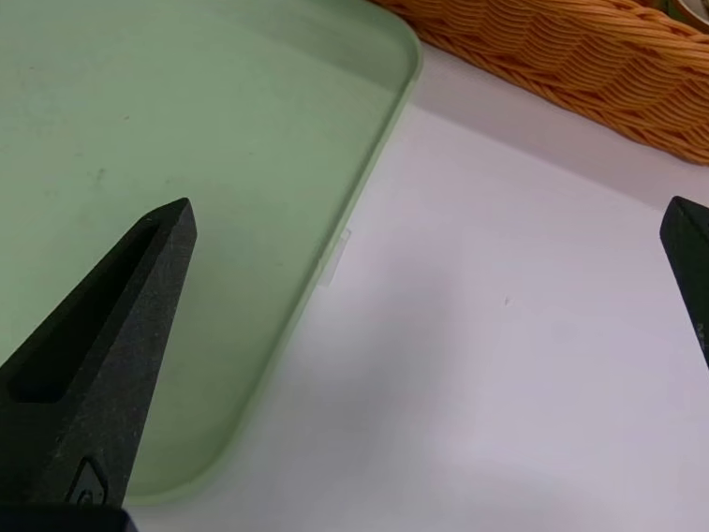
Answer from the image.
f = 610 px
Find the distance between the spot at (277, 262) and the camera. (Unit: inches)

Looks like 10.5 inches.

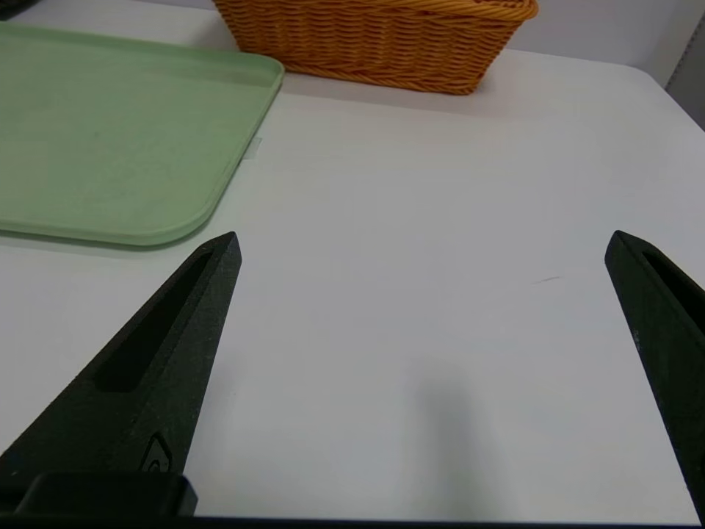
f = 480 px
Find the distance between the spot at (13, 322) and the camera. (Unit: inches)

Looks like 8.8 inches.

